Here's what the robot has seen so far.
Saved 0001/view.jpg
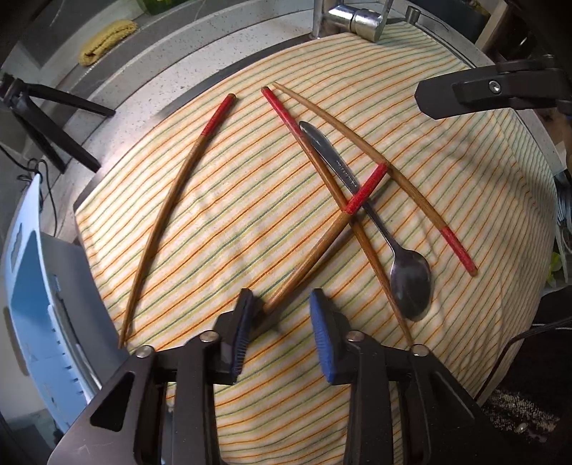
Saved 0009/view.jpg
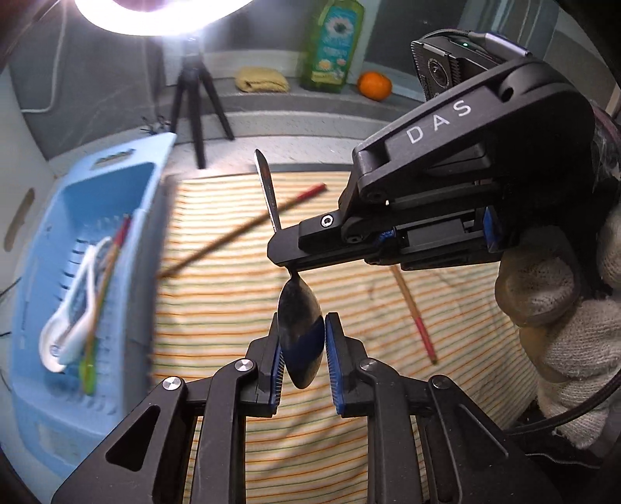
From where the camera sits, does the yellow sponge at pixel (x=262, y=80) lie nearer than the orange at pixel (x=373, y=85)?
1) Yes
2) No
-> 1
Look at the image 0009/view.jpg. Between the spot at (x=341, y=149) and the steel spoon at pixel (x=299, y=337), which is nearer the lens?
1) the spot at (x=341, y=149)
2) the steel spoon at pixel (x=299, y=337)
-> 2
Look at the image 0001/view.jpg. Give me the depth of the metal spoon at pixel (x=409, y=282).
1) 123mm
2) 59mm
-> 1
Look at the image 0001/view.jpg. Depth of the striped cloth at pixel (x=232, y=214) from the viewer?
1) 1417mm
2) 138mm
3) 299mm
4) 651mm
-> 2
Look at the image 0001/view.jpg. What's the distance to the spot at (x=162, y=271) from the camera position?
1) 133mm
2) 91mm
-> 1
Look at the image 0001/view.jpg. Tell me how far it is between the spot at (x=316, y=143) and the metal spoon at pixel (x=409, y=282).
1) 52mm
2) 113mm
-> 2
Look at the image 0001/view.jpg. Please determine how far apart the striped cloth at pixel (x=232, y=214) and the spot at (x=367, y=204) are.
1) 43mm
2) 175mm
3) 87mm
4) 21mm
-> 3
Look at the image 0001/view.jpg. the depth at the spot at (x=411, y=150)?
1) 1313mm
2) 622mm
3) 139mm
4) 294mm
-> 3
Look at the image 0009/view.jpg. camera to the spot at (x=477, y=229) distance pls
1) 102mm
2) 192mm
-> 1
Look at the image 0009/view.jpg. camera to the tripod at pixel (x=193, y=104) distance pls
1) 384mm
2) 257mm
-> 2
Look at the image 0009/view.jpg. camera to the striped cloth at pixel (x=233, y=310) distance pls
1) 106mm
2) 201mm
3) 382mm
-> 2
